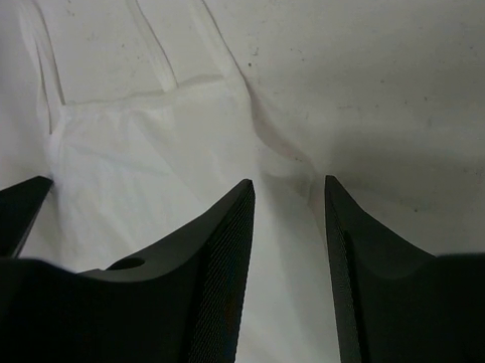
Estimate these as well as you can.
Please indicate whether the white fabric @ column 140, row 164 is to the left or right of the robot's gripper in the image. left
Is the end effector's horizontal position to the left of the thin strap @ column 36, row 40? no
Does the white fabric @ column 140, row 164 need to move down or up in the image so that it reaches the thin strap @ column 36, row 40? up
